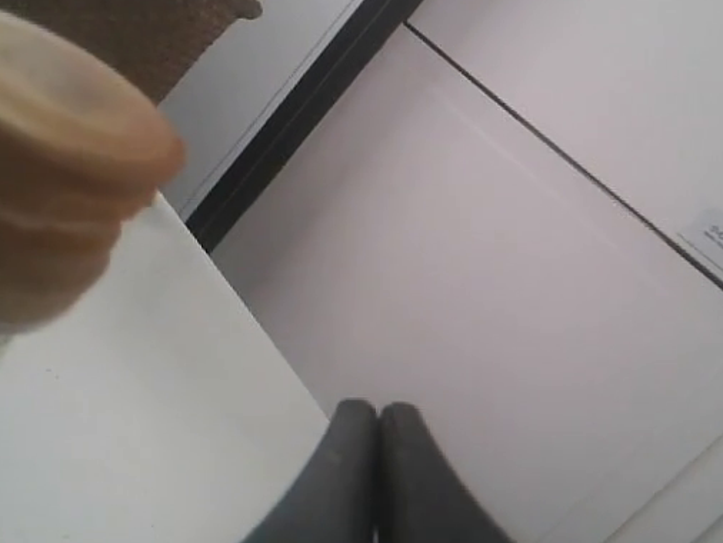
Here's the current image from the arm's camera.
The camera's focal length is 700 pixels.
In this image, the depth of the point at (496, 115) is roughly 116.6cm.
Straight-line distance, the point at (712, 42) to the point at (256, 170): 79.0cm.
Measured from the camera, the point at (575, 50) is 110.4cm away.
A string stretched from the point at (357, 429) to the point at (496, 115) would measure 112.3cm.
